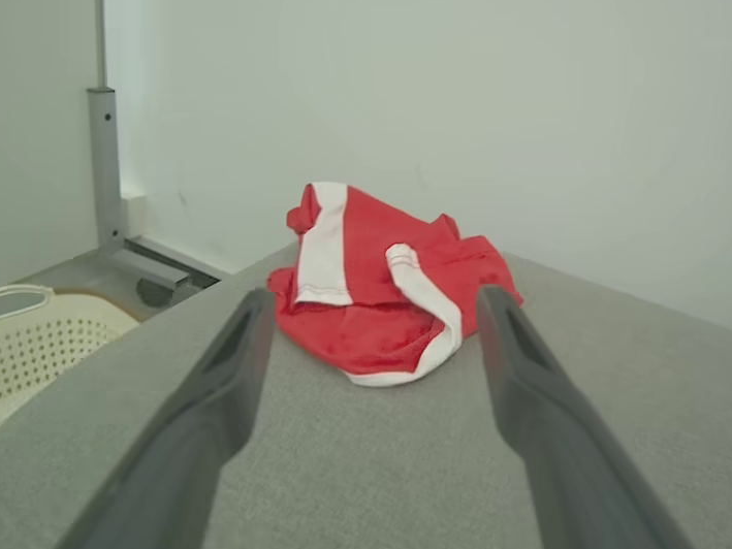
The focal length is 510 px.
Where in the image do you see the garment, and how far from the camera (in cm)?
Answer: (381, 292), 38.7 cm
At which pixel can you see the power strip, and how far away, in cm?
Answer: This image doesn't seem to have a power strip in it.
